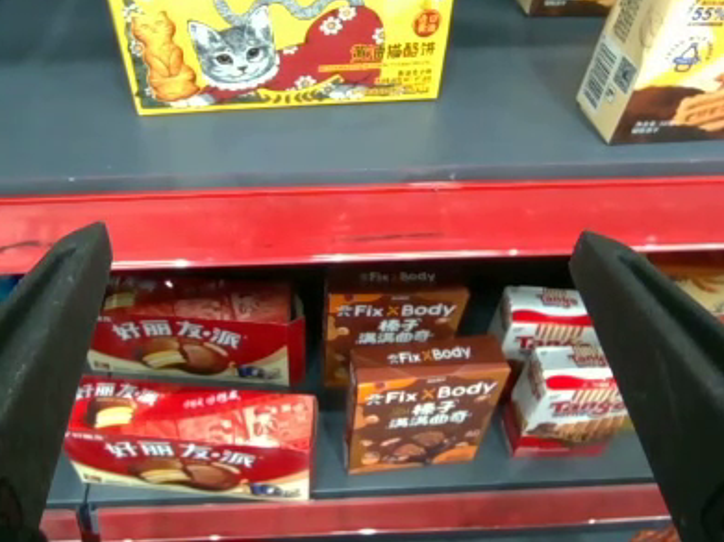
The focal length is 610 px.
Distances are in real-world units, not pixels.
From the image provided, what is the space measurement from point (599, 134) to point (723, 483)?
0.33 metres

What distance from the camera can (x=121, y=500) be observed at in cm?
59.6

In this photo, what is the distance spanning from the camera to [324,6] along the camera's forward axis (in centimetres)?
32.1

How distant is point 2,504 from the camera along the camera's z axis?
0.07 metres

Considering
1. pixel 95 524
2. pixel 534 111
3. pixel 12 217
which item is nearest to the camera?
pixel 12 217

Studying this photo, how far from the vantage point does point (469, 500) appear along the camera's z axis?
0.75 metres

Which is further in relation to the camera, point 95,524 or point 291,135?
point 95,524

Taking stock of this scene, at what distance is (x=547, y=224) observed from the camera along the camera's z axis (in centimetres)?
35.9

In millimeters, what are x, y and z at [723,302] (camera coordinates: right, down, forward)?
(377, 33, 672)

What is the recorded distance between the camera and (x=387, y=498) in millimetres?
721

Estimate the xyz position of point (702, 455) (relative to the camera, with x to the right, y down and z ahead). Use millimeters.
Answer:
(47, 26, 90)

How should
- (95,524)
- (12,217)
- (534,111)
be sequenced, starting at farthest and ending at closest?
(95,524)
(534,111)
(12,217)

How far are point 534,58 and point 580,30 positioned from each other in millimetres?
66

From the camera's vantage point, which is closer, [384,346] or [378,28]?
[378,28]

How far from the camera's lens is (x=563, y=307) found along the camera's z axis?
2.272 feet

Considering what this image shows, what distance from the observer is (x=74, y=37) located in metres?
0.40

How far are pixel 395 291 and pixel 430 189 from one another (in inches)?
11.67

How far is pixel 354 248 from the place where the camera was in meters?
0.34

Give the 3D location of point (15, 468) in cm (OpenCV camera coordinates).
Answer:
(-4.6, 2.6, 7.6)

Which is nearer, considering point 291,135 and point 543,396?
point 291,135

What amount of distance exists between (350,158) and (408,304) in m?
0.33

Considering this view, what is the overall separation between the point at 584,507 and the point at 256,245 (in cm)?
66.1

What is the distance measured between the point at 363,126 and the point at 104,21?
0.22 meters
